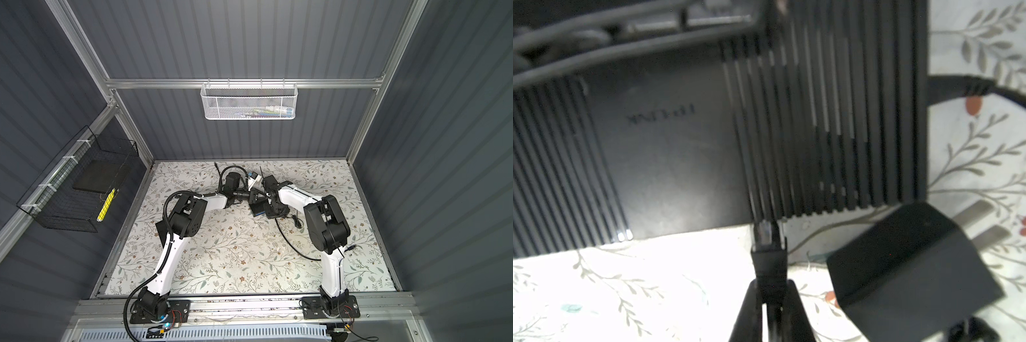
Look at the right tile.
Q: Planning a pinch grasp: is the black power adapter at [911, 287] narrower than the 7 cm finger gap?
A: yep
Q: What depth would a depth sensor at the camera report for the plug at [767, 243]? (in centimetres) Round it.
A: 8 cm
